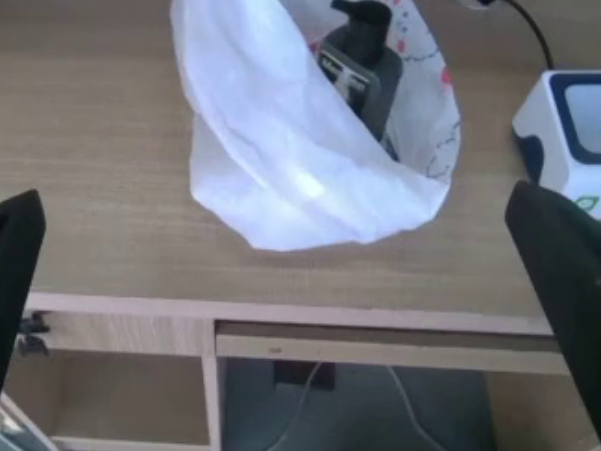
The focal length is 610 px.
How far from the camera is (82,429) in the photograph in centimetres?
94.9

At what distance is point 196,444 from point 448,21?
2.338ft

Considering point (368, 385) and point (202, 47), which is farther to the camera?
point (368, 385)

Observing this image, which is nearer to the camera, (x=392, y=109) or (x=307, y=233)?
(x=307, y=233)

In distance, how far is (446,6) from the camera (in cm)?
69.1

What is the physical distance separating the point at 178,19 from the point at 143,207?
0.17 metres

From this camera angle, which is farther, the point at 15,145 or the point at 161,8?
the point at 161,8

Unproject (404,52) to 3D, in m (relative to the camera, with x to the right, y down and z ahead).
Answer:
(0.090, -0.155, 0.574)

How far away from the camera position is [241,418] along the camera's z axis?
3.618 ft

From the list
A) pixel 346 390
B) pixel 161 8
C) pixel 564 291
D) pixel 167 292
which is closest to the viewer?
pixel 564 291

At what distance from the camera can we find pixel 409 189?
1.519ft

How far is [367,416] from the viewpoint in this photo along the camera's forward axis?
3.739 ft

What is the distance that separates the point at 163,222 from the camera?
487 mm

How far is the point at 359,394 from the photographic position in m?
1.16

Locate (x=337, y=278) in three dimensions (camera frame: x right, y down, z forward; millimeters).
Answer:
(26, 41, 481)

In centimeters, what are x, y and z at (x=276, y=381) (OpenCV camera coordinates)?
(-5.0, 29.3, 114.9)

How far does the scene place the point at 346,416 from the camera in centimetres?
113.4

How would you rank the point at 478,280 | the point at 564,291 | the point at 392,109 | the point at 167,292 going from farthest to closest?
1. the point at 392,109
2. the point at 478,280
3. the point at 167,292
4. the point at 564,291

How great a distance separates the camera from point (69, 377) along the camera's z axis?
98.4 cm

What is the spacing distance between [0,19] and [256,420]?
2.596 ft

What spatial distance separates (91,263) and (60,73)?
0.22 metres

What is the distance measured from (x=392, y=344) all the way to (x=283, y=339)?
9.4 cm

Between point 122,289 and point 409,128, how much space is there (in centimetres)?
27.7
